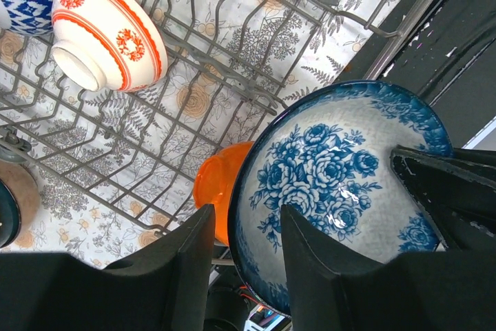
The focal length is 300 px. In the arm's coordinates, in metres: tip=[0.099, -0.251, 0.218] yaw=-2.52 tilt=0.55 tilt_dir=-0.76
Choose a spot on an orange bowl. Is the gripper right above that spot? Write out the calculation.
Orange bowl: pixel (216, 176)
Where the gripper would land: (249, 206)
Offset right in the picture ≈ -0.045 m
Offset up in the picture ≈ -0.029 m (measured in the arm's xy plane; from this camera angle, the point appears above the landing spot)
Picture right, in the arm's axes = (cos(yaw), sin(yaw)) = (cos(-2.52), sin(-2.52)) = (-0.813, -0.582)
Picture up, in the arm's axes = (-sin(yaw), cos(yaw)) = (0.582, -0.813)
Move = offset right * picture right + offset up * picture up = -0.045 * (-0.813, -0.582) + (-0.029) * (0.582, -0.813) = (0.020, 0.050) m
New position = tip + move = (0.099, -0.251) + (0.020, 0.050) = (0.119, -0.201) m
Length of the move = sqrt(0.020^2 + 0.050^2) = 0.054 m
Lined up (within 0.02 m)? 0.054 >= 0.02, so no
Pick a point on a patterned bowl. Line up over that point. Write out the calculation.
Patterned bowl: pixel (315, 167)
Where the gripper would land: (249, 206)
Offset right in the picture ≈ 0.034 m
Offset up in the picture ≈ 0.014 m
Picture right, in the arm's axes = (cos(yaw), sin(yaw)) = (cos(-2.52), sin(-2.52)) = (-0.813, -0.582)
Picture up, in the arm's axes = (-sin(yaw), cos(yaw)) = (0.582, -0.813)
Move = offset right * picture right + offset up * picture up = 0.034 * (-0.813, -0.582) + 0.014 * (0.582, -0.813) = (-0.019, -0.031) m
New position = tip + move = (0.099, -0.251) + (-0.019, -0.031) = (0.080, -0.282) m
Length of the move = sqrt((-0.019)^2 + (-0.031)^2) = 0.036 m
Lined up before the move (within 0.02 m)? 0.036 >= 0.02, so no
